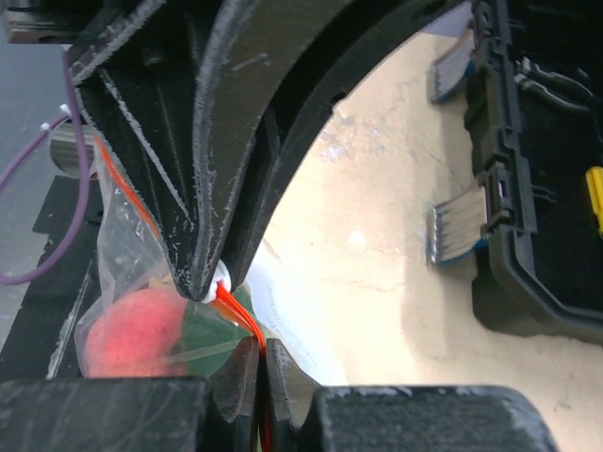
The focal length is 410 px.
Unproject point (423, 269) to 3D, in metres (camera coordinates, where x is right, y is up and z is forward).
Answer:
(0.121, -0.044, 0.419)

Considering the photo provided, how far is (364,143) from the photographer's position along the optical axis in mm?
484

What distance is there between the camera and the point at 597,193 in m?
0.470

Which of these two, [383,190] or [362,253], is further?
[383,190]

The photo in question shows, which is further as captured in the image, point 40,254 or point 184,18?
point 40,254

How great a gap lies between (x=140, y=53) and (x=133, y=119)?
0.061 ft

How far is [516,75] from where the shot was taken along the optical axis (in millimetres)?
550

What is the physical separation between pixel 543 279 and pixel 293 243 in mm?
253

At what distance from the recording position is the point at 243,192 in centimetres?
11.6

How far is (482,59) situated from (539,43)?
0.644 ft

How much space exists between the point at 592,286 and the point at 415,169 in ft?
0.686

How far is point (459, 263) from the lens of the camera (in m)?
0.427

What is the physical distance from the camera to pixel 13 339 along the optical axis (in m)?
0.327

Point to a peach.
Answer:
[137,330]

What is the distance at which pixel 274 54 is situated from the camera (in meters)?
0.072

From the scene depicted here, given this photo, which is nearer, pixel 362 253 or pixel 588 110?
pixel 362 253

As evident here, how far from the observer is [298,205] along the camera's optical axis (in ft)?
1.426

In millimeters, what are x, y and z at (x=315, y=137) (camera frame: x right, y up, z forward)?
(3, 25, 114)
